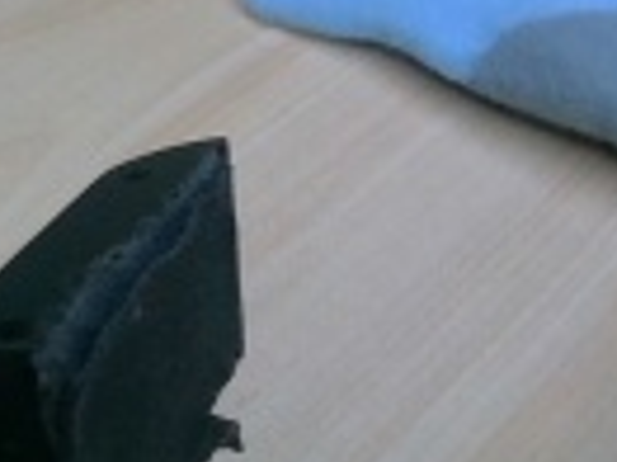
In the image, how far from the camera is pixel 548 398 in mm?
168

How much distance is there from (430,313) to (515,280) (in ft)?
0.056

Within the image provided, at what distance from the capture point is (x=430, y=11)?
21.0 cm

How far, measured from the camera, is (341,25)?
0.215 m

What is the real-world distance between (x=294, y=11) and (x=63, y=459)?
0.161m

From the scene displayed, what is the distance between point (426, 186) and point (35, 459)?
133 millimetres

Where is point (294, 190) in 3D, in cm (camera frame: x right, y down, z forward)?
(-0.2, -0.8, 19.5)

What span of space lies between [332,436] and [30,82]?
9.6 cm

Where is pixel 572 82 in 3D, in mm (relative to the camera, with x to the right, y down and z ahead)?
(51, -29, 191)

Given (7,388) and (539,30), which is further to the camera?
(539,30)

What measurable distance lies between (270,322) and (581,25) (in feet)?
0.288

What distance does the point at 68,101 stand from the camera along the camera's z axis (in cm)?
20.9

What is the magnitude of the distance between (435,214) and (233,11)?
2.69 inches

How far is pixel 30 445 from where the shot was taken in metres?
0.069

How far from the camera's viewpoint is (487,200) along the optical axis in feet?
0.632

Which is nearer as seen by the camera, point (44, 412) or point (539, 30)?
point (44, 412)

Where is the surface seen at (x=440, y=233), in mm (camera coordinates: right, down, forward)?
(25, 0, 189)

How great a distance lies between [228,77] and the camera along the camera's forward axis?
21.2 centimetres

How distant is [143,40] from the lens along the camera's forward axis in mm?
219

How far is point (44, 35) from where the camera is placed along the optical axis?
220 mm
